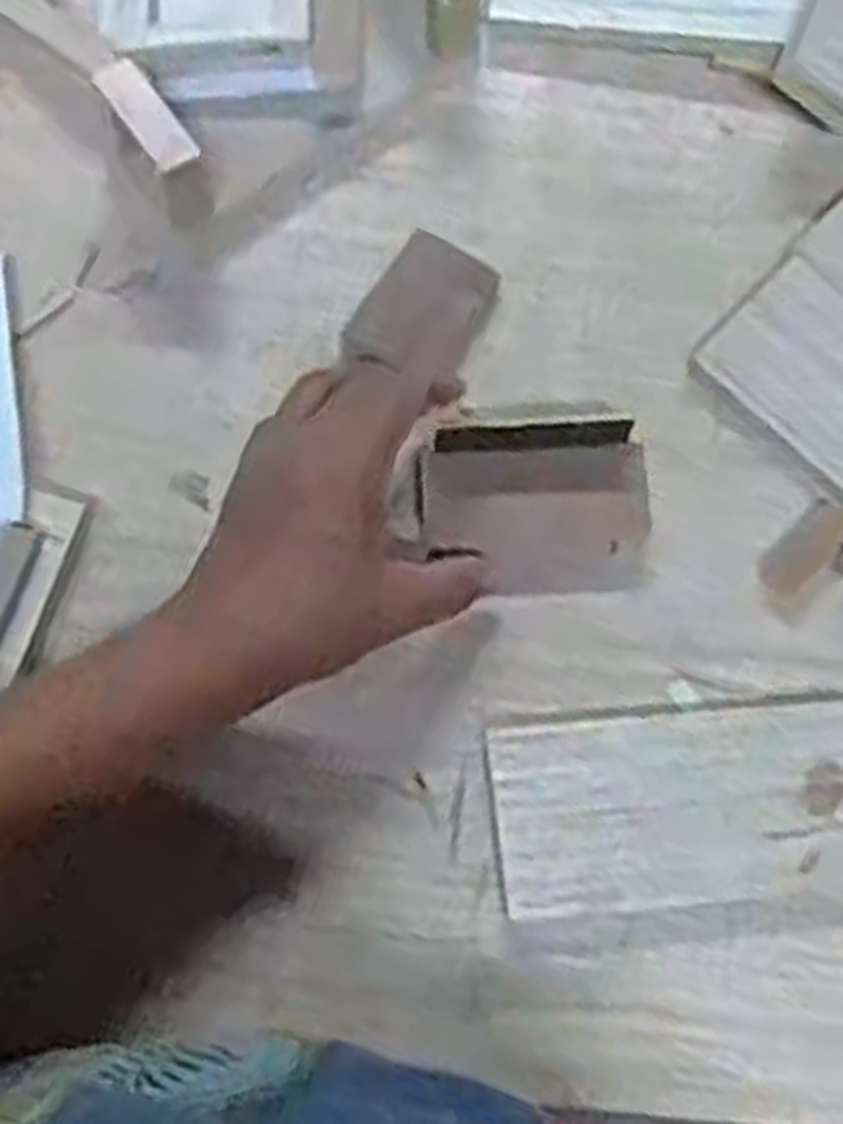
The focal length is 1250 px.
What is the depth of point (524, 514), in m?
0.486
